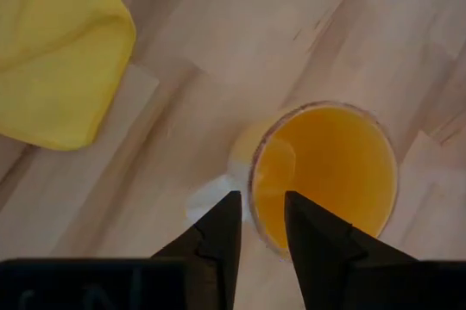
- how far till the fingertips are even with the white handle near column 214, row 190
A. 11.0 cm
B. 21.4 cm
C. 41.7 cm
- A. 11.0 cm
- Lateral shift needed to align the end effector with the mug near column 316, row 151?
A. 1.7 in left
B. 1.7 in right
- B. 1.7 in right
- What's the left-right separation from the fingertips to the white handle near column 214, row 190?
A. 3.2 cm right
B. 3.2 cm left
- B. 3.2 cm left
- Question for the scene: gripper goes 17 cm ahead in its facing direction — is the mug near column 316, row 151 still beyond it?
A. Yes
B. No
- B. No
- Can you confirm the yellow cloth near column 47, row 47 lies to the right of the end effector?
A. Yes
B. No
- B. No
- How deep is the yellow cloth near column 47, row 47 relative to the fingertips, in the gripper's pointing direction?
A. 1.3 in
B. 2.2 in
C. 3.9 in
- C. 3.9 in
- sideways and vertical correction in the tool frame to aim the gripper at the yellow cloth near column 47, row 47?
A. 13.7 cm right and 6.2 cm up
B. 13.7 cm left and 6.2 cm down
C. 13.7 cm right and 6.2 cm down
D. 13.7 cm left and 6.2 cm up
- D. 13.7 cm left and 6.2 cm up
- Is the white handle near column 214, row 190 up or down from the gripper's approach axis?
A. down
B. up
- A. down
